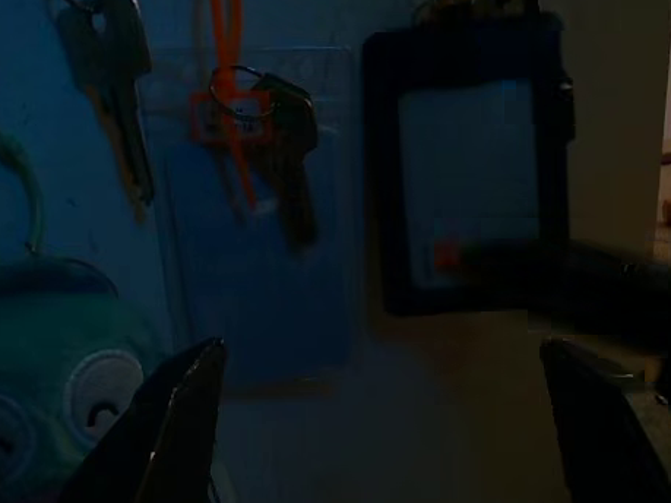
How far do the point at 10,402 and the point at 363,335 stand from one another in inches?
5.58

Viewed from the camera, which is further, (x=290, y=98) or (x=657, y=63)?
(x=657, y=63)

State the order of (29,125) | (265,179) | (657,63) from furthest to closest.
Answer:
(657,63)
(265,179)
(29,125)

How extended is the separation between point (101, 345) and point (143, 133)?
0.226 feet

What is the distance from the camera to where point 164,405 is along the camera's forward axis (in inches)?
3.25

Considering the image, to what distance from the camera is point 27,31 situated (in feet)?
0.524

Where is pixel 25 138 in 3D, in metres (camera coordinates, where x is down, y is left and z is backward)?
(-0.031, 0.086, -0.163)

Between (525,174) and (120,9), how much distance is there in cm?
15.7

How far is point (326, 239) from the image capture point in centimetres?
21.9

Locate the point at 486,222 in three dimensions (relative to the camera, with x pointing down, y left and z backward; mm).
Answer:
(-11, -61, -236)

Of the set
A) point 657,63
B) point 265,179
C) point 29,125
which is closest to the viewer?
point 29,125

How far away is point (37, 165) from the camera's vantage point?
166mm

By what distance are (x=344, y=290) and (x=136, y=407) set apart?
149 millimetres

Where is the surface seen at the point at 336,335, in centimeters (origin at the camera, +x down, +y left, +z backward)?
(3.3, -0.1, -23.1)

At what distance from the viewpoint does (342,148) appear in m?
0.223

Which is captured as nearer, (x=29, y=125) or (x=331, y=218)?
(x=29, y=125)

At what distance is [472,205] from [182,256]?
11.5cm

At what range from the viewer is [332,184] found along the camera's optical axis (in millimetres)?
220

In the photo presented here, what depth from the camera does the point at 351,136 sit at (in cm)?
22.5

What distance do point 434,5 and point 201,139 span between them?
0.113 meters

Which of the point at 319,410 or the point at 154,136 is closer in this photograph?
the point at 154,136

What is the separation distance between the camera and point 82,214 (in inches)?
6.87

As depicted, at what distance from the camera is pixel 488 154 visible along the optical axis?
0.233m
